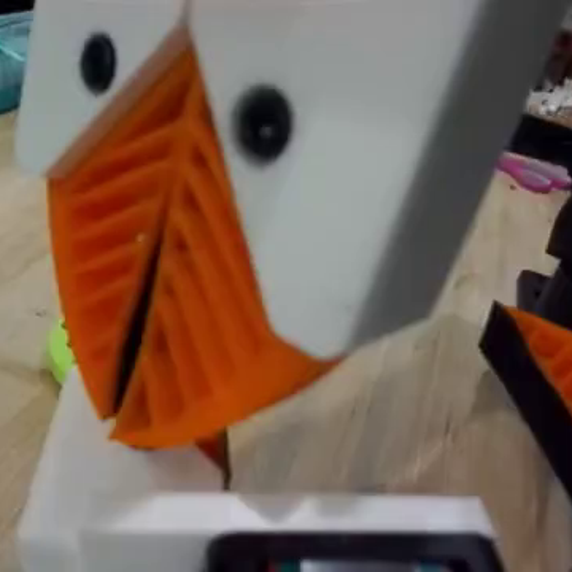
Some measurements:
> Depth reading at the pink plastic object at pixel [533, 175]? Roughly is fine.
31 inches.
